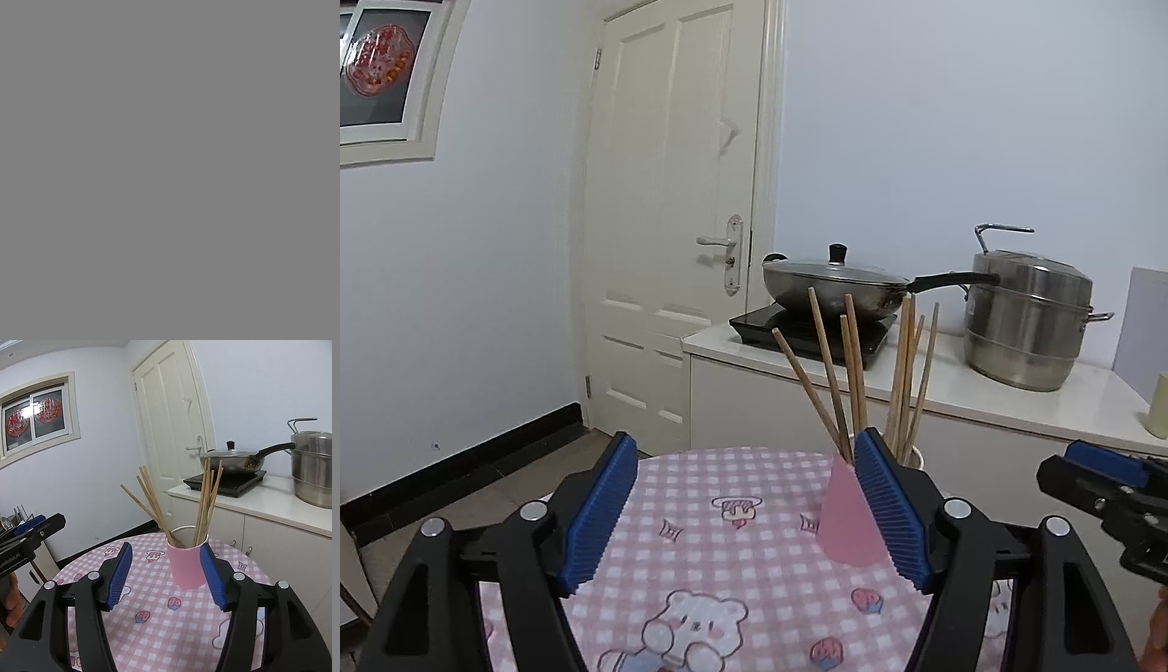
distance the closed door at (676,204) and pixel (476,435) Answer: 1.247 m.
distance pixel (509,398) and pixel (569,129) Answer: 1.213 m.
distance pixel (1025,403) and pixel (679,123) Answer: 1.282 m.
